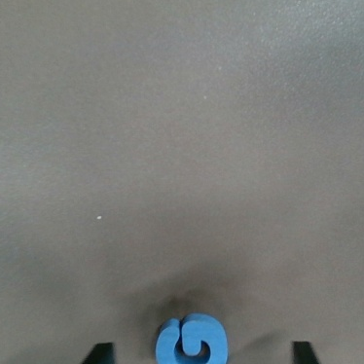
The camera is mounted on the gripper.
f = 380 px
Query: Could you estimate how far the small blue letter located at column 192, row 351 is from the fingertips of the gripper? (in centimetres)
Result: Close to 0.5 centimetres.
